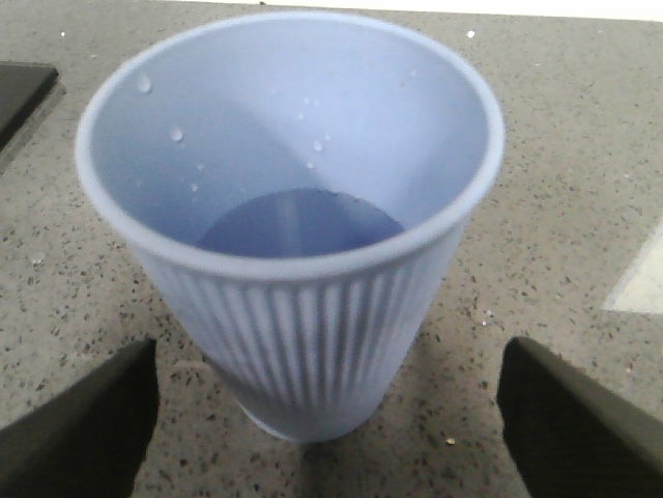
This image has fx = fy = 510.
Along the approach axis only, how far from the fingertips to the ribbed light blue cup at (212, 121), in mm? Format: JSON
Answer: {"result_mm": 36}
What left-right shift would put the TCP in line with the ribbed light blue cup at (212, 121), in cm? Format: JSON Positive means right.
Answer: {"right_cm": -3}
